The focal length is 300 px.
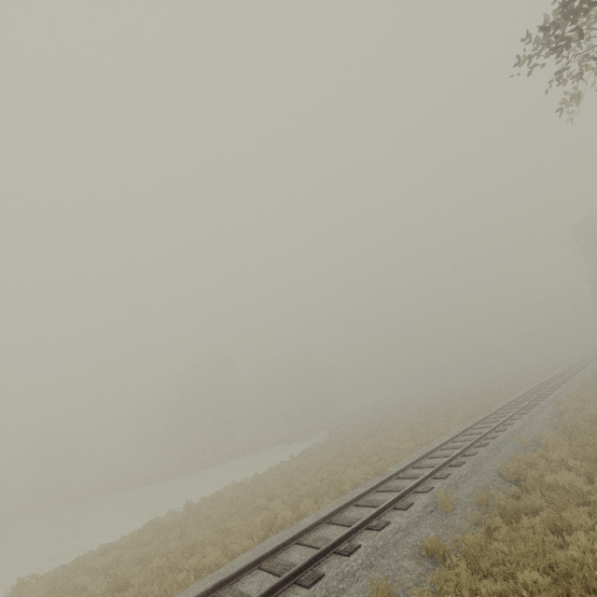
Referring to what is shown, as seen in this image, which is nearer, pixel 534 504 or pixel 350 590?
pixel 350 590

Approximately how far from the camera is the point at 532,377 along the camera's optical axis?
114 feet

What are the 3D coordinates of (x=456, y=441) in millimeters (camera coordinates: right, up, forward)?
(7565, -6851, 14281)

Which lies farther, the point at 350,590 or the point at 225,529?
the point at 225,529

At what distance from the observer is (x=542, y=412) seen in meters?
16.2

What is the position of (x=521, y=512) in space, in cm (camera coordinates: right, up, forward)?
(536, -513, 716)

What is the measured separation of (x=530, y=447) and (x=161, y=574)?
13.8 metres

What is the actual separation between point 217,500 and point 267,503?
3.81m

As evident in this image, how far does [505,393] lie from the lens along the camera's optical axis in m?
26.6

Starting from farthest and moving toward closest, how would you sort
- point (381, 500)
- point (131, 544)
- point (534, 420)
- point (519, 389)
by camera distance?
point (519, 389) → point (534, 420) → point (131, 544) → point (381, 500)

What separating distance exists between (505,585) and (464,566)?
2.14ft

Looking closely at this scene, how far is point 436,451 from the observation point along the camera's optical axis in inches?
528

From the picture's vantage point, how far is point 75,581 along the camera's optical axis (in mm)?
10492

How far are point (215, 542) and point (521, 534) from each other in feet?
32.6

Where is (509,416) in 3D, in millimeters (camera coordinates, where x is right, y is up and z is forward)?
(11220, -6266, 15852)

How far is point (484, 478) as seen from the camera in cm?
955

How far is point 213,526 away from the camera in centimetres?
1325

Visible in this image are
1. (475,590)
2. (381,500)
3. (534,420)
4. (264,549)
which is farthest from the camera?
(534,420)

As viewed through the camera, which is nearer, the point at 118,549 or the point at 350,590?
the point at 350,590

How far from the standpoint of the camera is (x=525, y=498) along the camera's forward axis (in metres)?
7.52

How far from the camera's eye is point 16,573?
17.1m

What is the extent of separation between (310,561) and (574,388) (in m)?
23.7

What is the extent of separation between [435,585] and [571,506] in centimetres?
416
